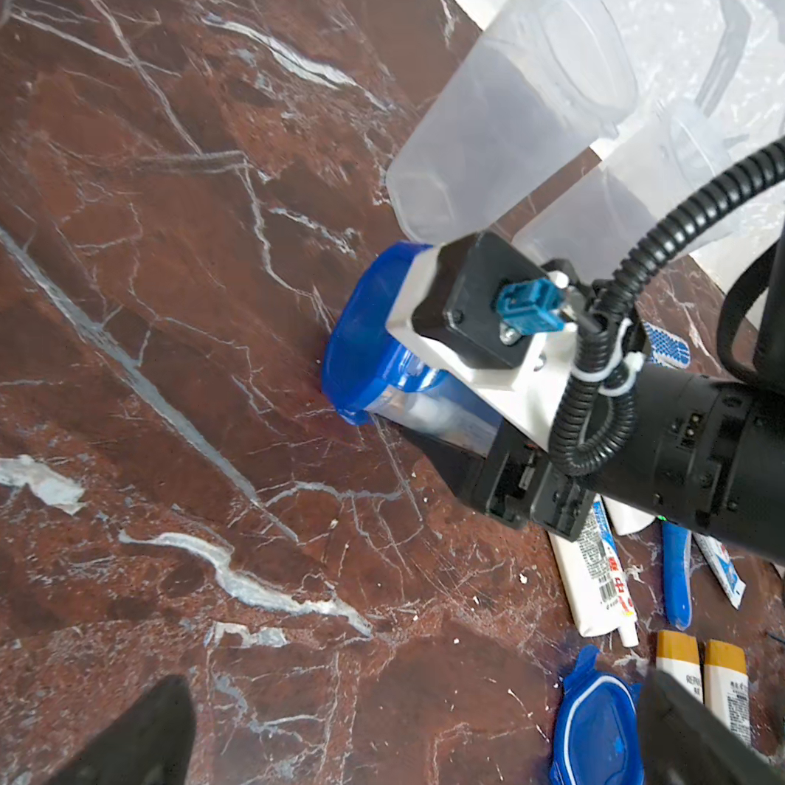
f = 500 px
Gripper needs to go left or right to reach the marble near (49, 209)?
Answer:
left
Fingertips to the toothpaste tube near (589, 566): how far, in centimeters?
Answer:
26
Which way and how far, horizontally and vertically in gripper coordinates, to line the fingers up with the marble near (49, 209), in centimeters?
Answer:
left: 16; up: 7
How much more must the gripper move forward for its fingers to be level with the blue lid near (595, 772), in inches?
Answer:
5
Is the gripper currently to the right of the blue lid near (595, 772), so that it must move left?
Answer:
no
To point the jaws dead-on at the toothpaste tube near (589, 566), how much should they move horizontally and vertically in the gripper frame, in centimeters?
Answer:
right: 12; down: 14
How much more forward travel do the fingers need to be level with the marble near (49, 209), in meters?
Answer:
0.17
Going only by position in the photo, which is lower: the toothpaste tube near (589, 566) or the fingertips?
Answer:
the fingertips
